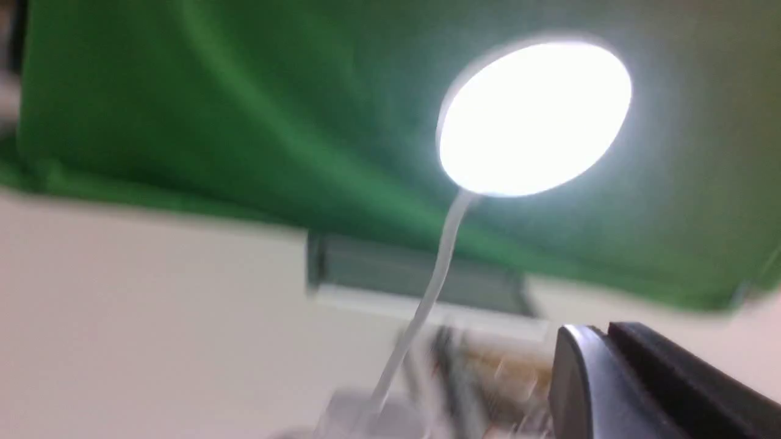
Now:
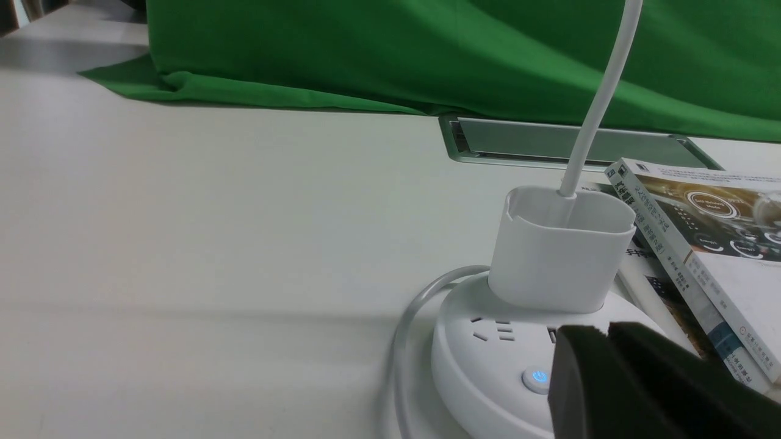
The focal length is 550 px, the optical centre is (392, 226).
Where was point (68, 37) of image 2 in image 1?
out of view
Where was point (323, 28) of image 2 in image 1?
[205, 142]
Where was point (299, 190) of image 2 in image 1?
[149, 323]
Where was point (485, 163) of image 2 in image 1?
[339, 299]
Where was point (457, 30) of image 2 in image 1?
[333, 166]
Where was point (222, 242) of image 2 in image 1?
[56, 389]
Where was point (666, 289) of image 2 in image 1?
out of view
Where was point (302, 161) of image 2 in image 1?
[159, 284]
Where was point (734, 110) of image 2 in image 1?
[560, 259]
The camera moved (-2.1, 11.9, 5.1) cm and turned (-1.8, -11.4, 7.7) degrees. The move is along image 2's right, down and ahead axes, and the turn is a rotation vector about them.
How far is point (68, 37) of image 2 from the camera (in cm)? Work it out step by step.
Match in image 1: out of view, so can't triangulate
Depth by eye ≈ 73.1 cm
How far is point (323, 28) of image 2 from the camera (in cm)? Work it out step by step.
Match in image 1: (205, 142)
Lens distortion: small
Without the rotation = (205, 142) rotated by (1.8, 11.4, -7.7) degrees = (310, 146)
Disparity in y = 146 − 28 = 118 px
Pixels from centre = 146 − 226 = -80 px
Depth = (focal length × move down − pixels from centre × move ahead) ÷ disparity = (550 × 11.9 − (-80) × 5.1) ÷ 118 = (6545 − (-408)) ÷ 118 = 6953 ÷ 118 = 58.9 cm
